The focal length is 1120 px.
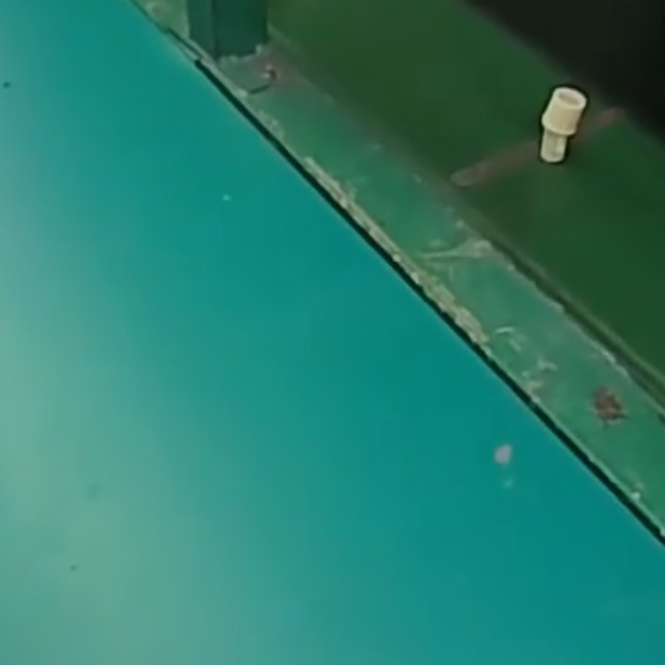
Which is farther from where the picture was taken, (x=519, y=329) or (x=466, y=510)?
(x=519, y=329)

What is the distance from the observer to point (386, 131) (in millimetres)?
658

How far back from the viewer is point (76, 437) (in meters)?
0.520

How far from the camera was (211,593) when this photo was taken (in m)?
0.469

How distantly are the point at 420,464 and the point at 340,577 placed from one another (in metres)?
0.066

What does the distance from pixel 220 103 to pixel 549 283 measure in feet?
0.776

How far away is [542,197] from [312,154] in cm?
13.4

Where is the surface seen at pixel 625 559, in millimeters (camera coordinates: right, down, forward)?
(122, 94, 460)

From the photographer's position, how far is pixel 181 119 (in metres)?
0.677

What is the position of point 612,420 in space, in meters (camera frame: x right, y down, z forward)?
(0.128, 0.040, 0.505)

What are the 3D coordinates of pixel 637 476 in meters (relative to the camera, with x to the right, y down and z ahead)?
(0.133, 0.063, 0.483)

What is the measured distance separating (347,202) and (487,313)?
0.110m

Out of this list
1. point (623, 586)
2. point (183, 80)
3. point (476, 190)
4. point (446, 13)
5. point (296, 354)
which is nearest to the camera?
point (623, 586)

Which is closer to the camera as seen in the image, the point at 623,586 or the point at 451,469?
the point at 623,586

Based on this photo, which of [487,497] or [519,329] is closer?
[487,497]

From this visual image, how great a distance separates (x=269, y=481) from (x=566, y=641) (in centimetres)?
14.8

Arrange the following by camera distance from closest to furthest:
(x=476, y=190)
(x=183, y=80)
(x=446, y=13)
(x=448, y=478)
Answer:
(x=448, y=478), (x=476, y=190), (x=183, y=80), (x=446, y=13)

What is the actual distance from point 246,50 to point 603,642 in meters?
0.438

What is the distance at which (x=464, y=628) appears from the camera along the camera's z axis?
0.450m

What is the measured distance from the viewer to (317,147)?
0.645m

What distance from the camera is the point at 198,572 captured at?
47.5cm

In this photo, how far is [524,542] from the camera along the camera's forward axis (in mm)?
473

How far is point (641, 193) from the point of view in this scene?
24.67 inches
